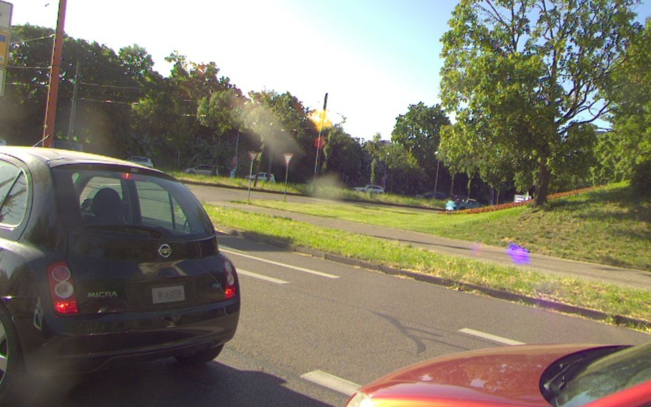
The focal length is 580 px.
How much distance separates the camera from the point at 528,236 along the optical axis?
2007 cm

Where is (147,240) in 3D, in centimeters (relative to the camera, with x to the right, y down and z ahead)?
(-114, 23, 395)

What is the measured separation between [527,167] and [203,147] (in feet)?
156

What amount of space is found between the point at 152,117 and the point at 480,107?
199ft

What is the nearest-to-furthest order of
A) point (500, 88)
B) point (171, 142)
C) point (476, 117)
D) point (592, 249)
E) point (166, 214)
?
point (166, 214)
point (592, 249)
point (500, 88)
point (476, 117)
point (171, 142)

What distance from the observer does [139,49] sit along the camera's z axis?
3043 inches

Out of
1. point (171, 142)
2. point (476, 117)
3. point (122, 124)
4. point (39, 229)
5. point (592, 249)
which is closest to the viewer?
point (39, 229)

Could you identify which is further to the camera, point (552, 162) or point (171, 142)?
point (171, 142)

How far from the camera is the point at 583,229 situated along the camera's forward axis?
19.6m

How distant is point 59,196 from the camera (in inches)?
151

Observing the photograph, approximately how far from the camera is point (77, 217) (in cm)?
379

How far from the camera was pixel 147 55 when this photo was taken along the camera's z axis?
3022 inches

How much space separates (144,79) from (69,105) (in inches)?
627

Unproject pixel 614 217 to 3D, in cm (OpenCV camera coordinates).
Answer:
(1028, 47, 1963)

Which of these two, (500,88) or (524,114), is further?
(524,114)

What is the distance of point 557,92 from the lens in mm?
18672

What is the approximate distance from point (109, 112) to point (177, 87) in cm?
1148

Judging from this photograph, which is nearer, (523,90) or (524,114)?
(523,90)

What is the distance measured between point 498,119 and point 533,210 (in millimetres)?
4595

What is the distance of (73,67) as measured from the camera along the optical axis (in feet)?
215

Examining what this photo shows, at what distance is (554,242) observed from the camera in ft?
62.2

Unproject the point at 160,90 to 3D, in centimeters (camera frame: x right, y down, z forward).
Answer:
(-2044, -1370, 7609)

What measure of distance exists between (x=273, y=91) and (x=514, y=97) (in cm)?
3139
